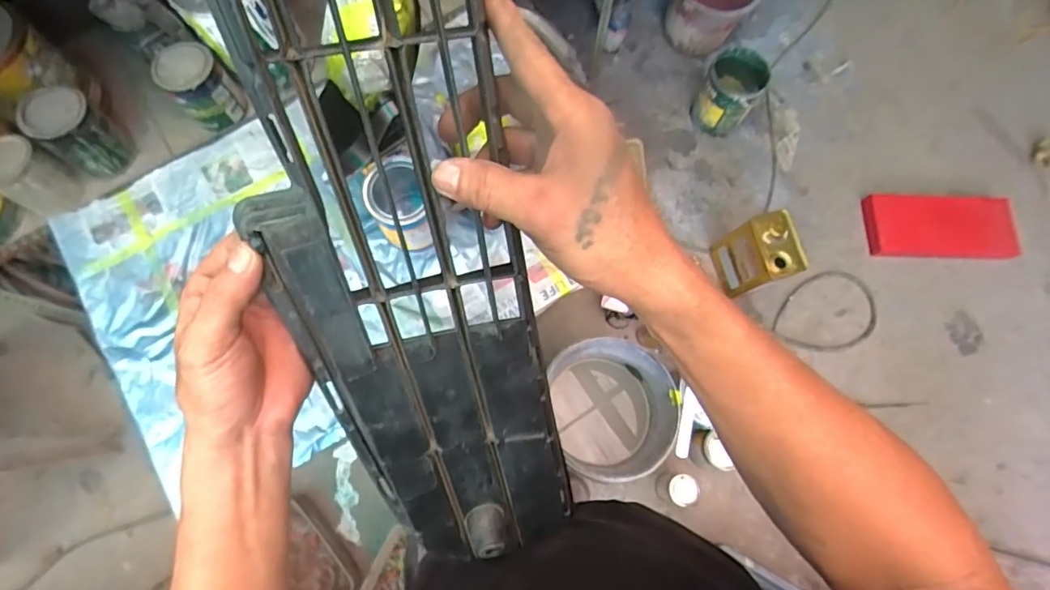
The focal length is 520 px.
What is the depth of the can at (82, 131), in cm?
93.0
